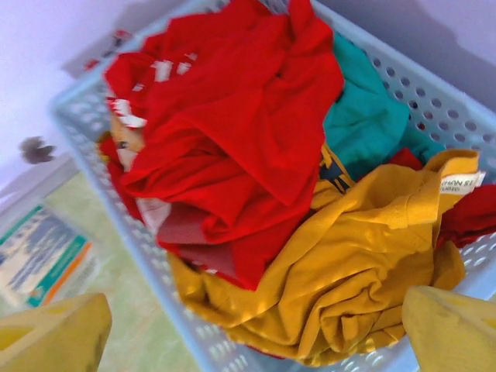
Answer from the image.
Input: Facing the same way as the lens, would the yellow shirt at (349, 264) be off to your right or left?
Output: right
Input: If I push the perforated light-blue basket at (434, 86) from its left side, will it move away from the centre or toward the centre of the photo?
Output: away from the centre
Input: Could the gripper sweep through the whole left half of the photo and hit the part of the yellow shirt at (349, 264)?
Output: no
